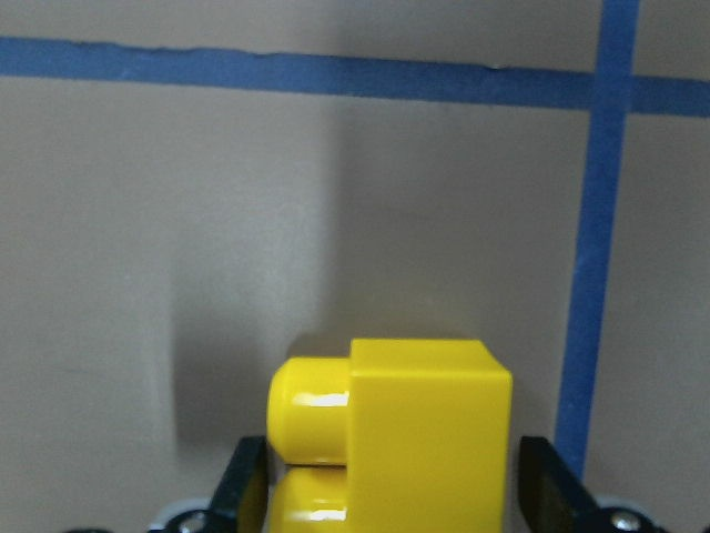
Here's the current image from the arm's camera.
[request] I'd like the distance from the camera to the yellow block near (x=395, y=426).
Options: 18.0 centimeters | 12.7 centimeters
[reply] 12.7 centimeters
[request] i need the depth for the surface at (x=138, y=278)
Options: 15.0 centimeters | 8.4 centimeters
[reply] 15.0 centimeters
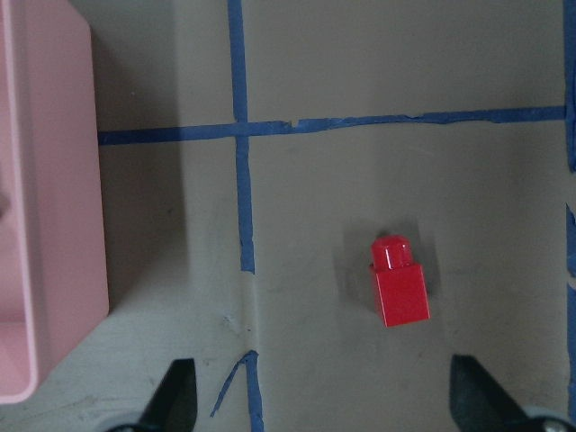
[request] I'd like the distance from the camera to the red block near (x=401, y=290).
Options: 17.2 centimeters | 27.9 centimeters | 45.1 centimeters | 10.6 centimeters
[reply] 27.9 centimeters
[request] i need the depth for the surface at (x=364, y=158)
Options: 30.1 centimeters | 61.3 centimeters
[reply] 30.1 centimeters
